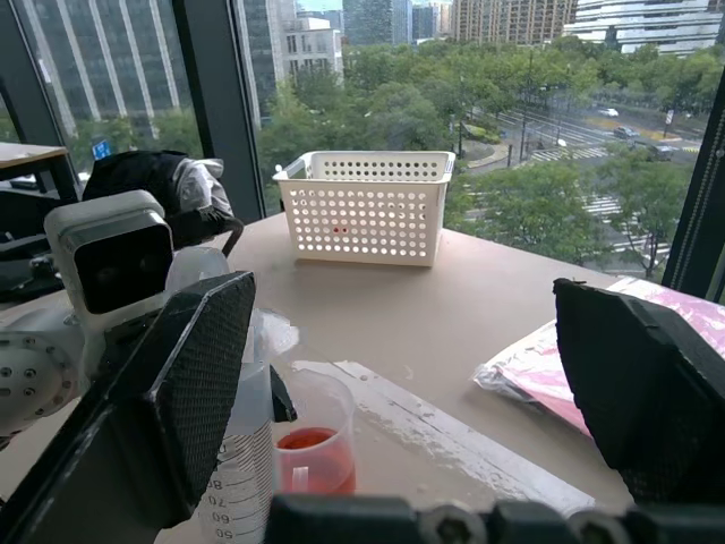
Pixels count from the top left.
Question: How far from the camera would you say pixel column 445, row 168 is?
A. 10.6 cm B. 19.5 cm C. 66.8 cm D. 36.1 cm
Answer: C

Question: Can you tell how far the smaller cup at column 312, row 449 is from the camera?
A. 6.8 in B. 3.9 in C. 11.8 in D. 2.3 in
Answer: C

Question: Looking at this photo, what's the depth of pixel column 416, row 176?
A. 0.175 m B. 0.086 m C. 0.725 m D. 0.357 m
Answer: C

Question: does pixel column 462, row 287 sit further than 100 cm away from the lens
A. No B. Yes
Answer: A

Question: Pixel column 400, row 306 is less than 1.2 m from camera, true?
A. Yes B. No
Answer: A

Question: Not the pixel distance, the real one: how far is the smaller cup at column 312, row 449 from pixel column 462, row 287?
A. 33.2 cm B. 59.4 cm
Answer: A

